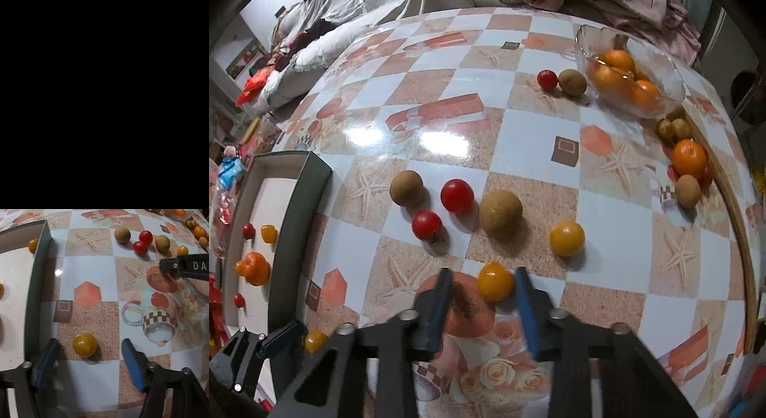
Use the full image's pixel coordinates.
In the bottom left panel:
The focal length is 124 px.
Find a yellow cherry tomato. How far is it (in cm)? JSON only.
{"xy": [84, 344], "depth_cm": 10.5}
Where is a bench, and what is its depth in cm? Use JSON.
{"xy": [88, 267], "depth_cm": 14.7}
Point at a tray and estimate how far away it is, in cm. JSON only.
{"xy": [37, 283], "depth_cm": 12.3}
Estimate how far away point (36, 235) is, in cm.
15.3
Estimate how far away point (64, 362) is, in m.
0.117
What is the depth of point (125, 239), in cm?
14.7
